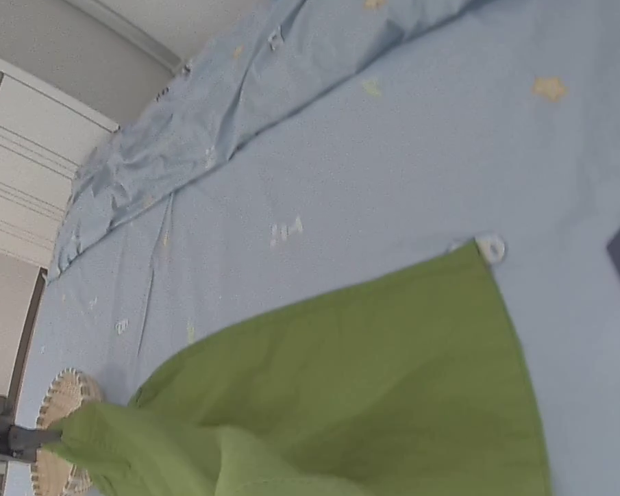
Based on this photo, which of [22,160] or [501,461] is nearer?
[501,461]

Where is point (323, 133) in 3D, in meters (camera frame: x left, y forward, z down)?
(-0.021, 0.505, -0.158)

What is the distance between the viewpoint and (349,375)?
1.022 ft

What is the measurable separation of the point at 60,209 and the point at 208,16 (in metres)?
1.19

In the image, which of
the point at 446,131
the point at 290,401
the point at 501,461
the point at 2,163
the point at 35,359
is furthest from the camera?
the point at 2,163

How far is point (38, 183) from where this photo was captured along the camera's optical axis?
4.659 ft

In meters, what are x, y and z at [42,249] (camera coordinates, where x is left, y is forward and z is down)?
(1.721, 1.929, -0.075)

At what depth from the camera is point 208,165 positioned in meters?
0.65

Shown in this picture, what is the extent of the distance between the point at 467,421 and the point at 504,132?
27.0cm

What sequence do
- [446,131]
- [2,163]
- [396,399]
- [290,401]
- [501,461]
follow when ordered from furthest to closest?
[2,163] → [446,131] → [290,401] → [396,399] → [501,461]

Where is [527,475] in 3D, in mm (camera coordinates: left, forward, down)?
(-158, 198, 141)

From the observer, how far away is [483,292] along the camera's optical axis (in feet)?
0.94

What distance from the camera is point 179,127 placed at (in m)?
0.70

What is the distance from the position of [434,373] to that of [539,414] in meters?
0.09

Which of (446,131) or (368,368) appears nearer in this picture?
(368,368)

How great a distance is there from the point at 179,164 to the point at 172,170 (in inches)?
0.96

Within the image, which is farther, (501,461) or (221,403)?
(221,403)

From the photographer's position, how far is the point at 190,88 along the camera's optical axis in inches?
30.22

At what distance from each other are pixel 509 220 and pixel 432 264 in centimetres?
7.7

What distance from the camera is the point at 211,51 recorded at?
2.501 feet

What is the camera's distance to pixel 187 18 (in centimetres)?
139.0

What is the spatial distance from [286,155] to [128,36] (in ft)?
4.57

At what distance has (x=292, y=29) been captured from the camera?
0.58 meters
